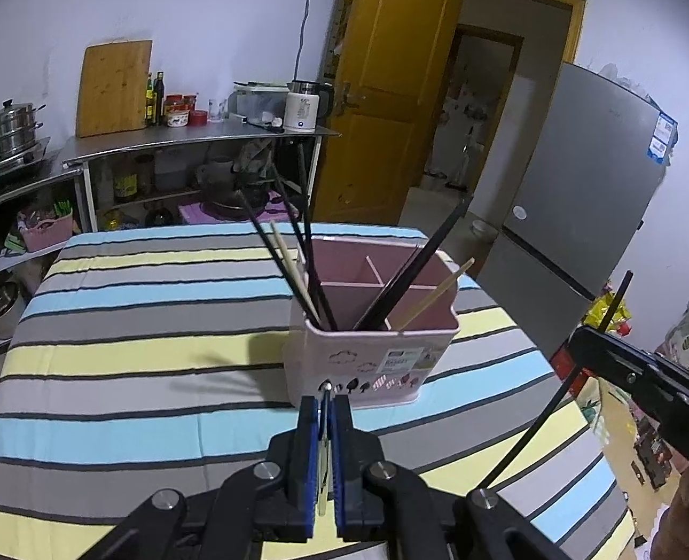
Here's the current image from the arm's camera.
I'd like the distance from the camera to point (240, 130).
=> Around 124.1 cm.
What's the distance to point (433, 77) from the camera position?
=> I'd estimate 173.3 cm.
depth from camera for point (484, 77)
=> Looks like 294.1 cm.
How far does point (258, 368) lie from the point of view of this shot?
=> The depth is 33.1 cm.
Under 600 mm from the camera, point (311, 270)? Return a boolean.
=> true
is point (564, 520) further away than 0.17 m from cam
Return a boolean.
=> true
